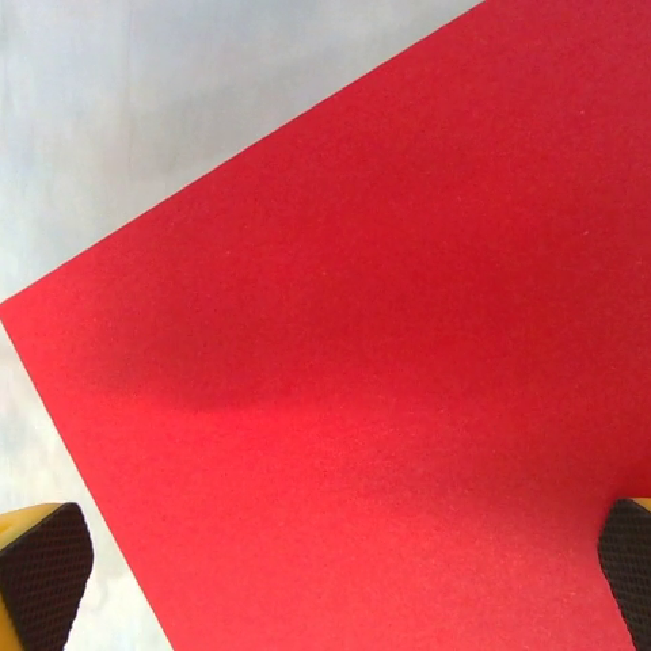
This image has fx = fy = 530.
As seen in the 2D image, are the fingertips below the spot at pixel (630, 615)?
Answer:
No.
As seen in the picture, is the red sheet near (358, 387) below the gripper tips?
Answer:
No.
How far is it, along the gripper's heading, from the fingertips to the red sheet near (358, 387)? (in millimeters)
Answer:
~17 mm.
